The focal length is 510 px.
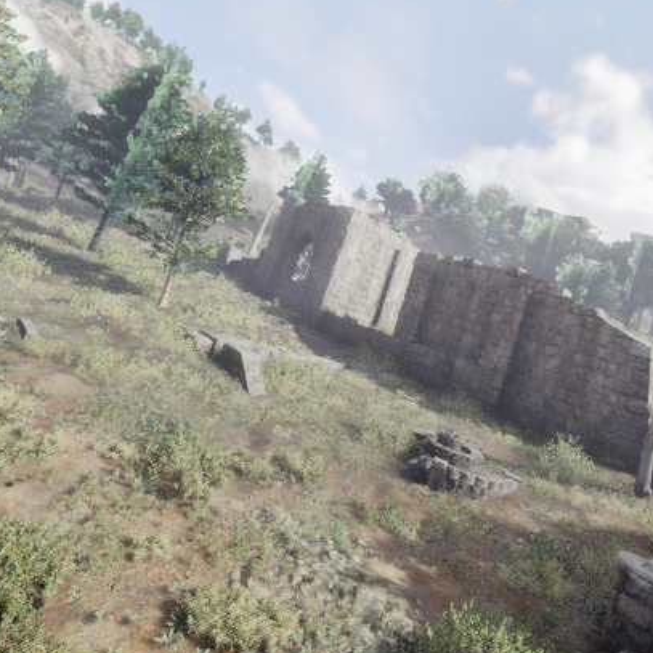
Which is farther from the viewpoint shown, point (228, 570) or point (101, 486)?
point (101, 486)

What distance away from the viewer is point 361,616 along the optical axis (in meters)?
8.28

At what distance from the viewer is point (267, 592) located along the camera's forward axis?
8053 mm

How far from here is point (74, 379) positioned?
1281cm

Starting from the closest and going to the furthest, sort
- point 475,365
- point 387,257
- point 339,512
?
1. point 339,512
2. point 475,365
3. point 387,257

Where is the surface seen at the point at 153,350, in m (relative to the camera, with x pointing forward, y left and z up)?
(16.03, 5.03, -0.60)

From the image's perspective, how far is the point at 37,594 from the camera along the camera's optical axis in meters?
7.40

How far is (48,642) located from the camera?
646 cm

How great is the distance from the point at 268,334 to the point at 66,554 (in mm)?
14983

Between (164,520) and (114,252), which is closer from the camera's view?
(164,520)

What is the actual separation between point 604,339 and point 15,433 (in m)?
17.6

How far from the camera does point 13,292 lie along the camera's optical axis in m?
17.4

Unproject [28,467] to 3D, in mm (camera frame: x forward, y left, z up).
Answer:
(9455, 4880, -2258)

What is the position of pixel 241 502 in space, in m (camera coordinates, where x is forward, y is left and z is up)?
(10.54, 1.55, -3.30)

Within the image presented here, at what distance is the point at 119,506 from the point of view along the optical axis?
9.41 m

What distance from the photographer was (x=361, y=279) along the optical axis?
1183 inches

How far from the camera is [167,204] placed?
64.5ft

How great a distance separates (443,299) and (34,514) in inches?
721

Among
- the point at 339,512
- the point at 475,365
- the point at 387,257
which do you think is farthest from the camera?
the point at 387,257

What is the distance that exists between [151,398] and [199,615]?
6.64m

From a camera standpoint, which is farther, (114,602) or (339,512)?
(339,512)

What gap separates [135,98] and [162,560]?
991 inches

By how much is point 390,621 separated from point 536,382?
13722 millimetres
